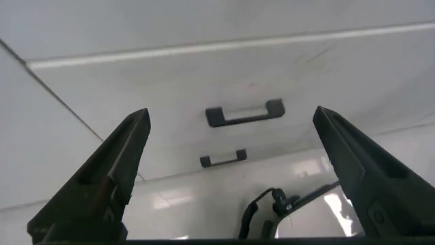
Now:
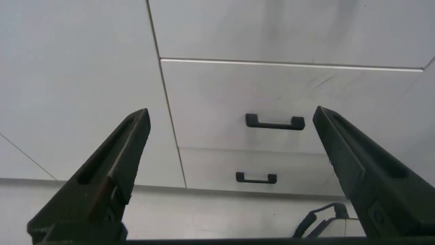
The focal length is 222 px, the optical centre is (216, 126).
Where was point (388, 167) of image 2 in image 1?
on the gripper
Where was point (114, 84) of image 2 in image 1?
out of view
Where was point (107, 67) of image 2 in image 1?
out of view
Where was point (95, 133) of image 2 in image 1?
out of view
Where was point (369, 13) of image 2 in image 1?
out of view
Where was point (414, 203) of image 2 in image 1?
on the gripper
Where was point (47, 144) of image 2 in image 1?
out of view
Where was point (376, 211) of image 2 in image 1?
on the gripper
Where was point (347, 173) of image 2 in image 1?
on the gripper
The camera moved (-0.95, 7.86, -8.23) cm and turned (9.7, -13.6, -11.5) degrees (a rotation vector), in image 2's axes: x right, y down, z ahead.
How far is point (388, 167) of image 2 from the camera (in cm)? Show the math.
Match in image 1: it moves with the camera, so can't triangulate
Estimated depth ~ 8.4 cm
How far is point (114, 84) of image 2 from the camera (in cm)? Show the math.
Match in image 1: out of view, so can't triangulate
Estimated depth ~ 36.9 cm
